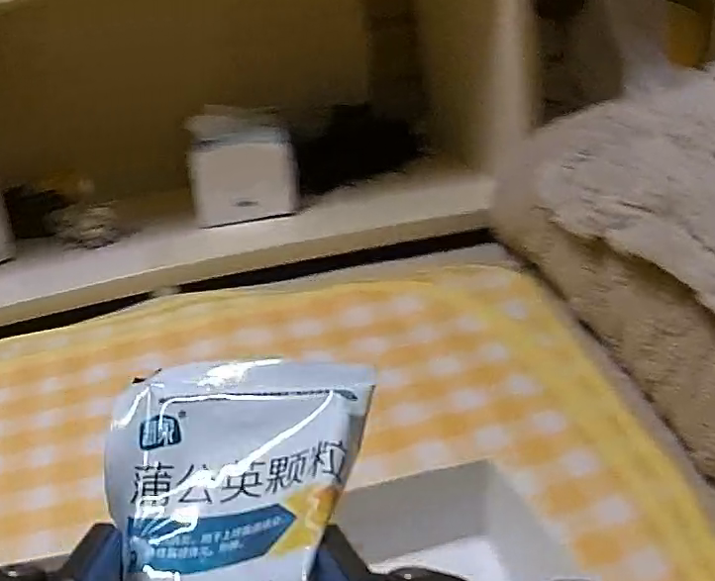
Along the camera's viewing axis, the spot at pixel column 8, row 238 is 0.670 meters out.
The spot at pixel column 304, row 144 sits 0.775 meters from the camera.
The depth of the spot at pixel column 122, row 476 is 0.127 meters.
The difference in camera distance, the spot at pixel column 628, row 456 minus the spot at pixel column 621, row 570, is 0.070 meters.
